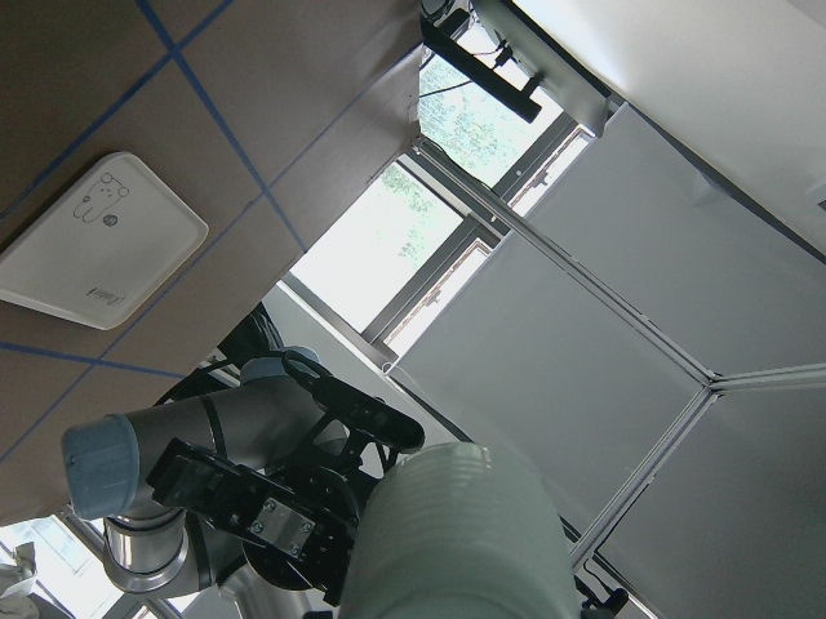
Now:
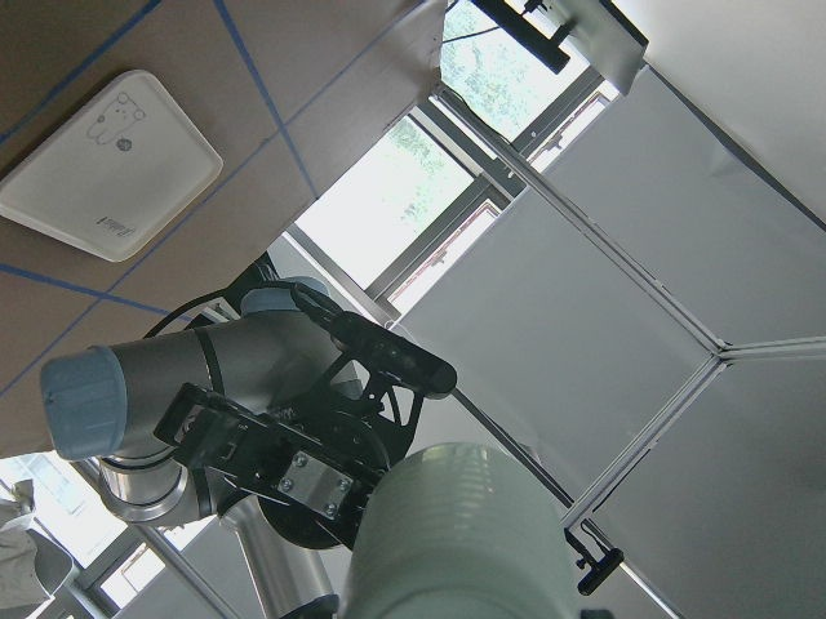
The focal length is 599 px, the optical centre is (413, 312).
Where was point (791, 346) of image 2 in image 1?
[778, 375]
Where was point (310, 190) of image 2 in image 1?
[298, 244]
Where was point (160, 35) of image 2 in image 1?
[140, 118]
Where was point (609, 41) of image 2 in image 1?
[576, 92]
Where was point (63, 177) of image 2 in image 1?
[52, 255]
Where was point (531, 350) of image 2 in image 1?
[529, 385]
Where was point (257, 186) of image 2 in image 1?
[244, 245]
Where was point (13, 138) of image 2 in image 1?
[1, 224]
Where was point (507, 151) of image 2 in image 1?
[489, 197]
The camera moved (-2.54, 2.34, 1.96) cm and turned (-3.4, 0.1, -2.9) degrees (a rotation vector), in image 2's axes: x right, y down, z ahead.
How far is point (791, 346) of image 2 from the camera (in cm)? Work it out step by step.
Match in image 1: (778, 375)
Lens distortion: small
With the camera's turn undone = (778, 375) rotated by (3.4, -0.1, 2.9) degrees = (772, 357)
Shift in x = 772 - 791 = -19 px
Pixels from centre = 772 - 413 = 359 px
Depth = (focal length * move right - pixels from centre * move ahead) / shift = (599 * (-2.54) - 359 * 1.96) / (-19) = (-1521.46 - 703.64) / (-19) = -2225.1 / (-19) = 117.1 cm
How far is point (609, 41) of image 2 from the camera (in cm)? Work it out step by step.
Match in image 1: (576, 92)
Lens distortion: small
With the camera's turn undone = (576, 92) rotated by (3.4, -0.1, 2.9) degrees = (591, 60)
Shift in y = 60 - 41 = 19 px
Pixels from centre = 60 - 312 = -252 px
Depth = (focal length * move down - pixels from centre * move ahead) / shift = (599 * 2.34 - (-252) * 1.96) / 19 = (1401.66 - (-493.92)) / 19 = 1895.58 / 19 = 99.8 cm
